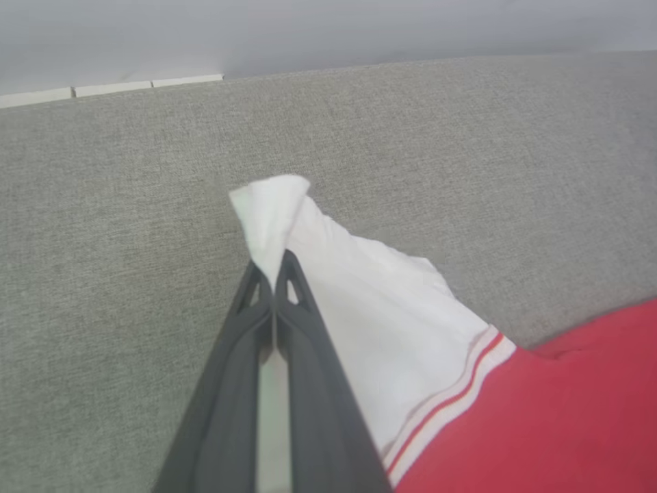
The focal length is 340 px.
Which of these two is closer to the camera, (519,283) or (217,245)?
(217,245)

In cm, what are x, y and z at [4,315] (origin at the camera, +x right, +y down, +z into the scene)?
(-15.3, 3.4, 14.0)

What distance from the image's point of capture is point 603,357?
0.693ft

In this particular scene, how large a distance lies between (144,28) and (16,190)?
0.739ft

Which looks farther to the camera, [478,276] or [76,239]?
[478,276]

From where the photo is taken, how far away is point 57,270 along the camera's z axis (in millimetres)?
152

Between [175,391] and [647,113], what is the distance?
16.90 inches

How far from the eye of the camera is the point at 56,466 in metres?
0.13

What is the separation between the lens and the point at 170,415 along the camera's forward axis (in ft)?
0.48

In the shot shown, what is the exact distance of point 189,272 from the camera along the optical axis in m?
0.17

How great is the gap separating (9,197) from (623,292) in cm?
37.3

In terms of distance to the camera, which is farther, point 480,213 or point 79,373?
point 480,213

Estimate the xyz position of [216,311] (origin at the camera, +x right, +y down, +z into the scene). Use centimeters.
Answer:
(-5.6, 3.3, 16.5)

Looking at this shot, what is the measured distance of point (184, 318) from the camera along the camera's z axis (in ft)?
0.53

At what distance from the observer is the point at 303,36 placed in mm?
360

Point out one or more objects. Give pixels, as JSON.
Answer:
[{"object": "white strip", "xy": [107, 87]}]

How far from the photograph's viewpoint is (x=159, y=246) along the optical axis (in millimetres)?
167

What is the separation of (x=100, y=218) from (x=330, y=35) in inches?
12.87
